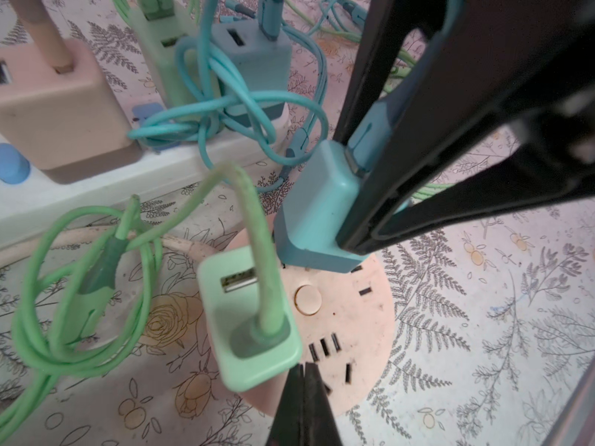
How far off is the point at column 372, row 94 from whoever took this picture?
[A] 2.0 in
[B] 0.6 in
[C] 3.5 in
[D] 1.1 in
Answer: C
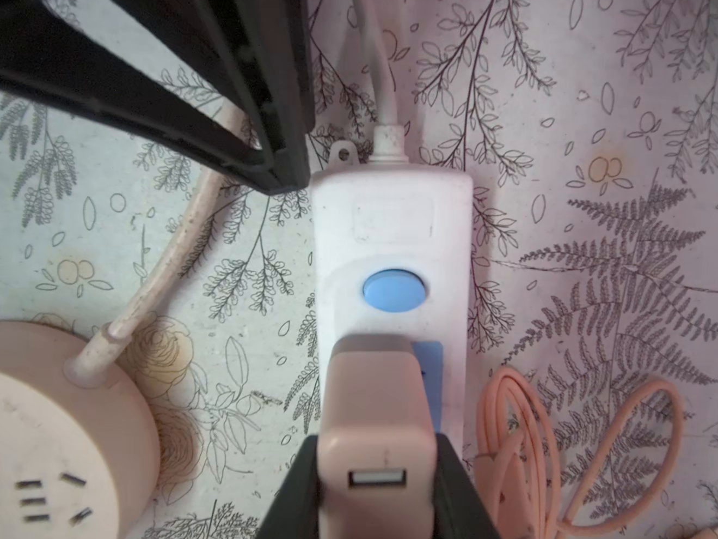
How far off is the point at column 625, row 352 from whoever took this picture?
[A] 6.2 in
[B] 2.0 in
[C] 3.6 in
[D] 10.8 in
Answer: A
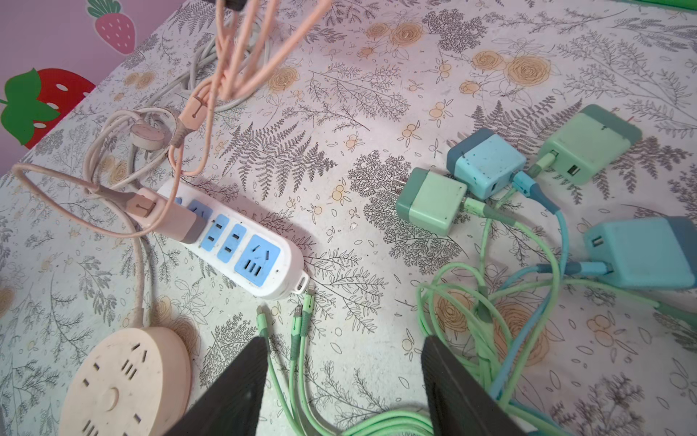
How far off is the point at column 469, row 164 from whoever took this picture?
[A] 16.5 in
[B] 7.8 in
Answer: B
